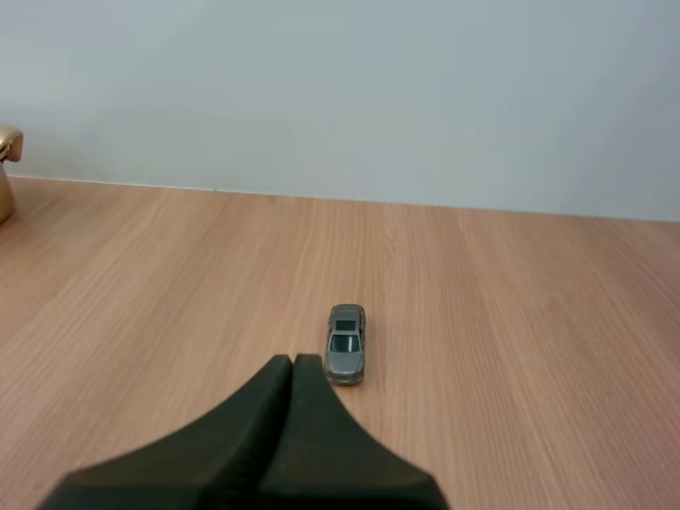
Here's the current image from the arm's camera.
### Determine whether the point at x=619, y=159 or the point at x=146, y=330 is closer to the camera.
The point at x=146, y=330.

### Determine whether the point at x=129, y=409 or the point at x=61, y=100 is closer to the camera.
The point at x=129, y=409.

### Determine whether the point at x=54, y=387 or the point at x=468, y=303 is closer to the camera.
The point at x=54, y=387.

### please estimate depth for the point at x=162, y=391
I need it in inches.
~10.3 inches.

